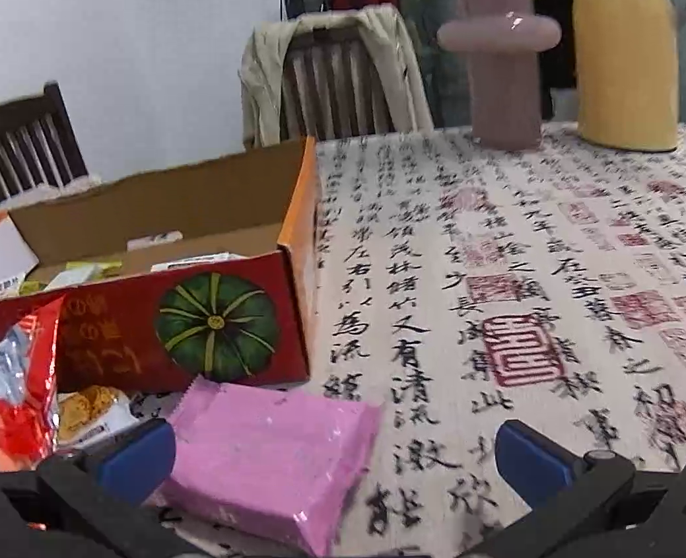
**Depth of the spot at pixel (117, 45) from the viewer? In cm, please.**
150.9

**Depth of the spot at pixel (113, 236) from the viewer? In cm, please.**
43.0

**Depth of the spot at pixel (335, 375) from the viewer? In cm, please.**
23.4

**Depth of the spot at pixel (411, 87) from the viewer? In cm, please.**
130.1

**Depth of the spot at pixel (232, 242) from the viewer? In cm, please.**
40.2

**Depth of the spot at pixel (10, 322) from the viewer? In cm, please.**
21.0

